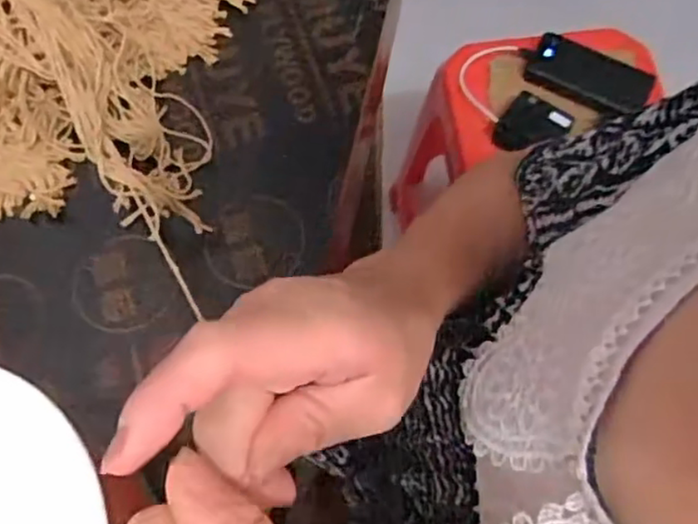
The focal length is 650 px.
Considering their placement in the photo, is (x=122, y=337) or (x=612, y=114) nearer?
(x=122, y=337)

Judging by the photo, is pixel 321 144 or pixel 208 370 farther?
pixel 321 144

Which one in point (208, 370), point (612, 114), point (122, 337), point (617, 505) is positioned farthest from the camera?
point (612, 114)

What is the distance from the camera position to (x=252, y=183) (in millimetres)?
430

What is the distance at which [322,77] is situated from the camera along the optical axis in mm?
457

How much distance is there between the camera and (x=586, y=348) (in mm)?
253

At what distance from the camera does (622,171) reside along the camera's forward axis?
31.2cm

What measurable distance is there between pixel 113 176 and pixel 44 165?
9.4cm

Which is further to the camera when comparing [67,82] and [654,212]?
[67,82]

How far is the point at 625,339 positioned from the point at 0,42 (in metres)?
0.385

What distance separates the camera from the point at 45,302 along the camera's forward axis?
40.6 centimetres

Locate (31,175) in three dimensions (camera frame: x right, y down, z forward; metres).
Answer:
(-0.206, -0.056, 0.426)

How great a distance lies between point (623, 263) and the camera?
0.868ft

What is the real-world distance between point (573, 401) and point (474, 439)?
2.20 inches

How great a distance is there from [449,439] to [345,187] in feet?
0.608

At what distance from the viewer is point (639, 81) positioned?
82.0cm

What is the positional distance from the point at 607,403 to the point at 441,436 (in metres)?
0.111

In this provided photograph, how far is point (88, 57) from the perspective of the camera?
0.409 meters

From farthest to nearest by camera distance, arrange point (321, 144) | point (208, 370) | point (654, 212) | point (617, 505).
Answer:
point (321, 144), point (654, 212), point (617, 505), point (208, 370)

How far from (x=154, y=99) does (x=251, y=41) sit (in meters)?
0.082

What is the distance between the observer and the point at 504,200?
1.277 ft

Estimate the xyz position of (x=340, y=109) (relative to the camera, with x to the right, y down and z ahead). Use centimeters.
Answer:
(-0.6, -10.5, 44.7)

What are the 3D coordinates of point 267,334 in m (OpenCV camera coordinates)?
(-0.025, 0.022, 0.198)
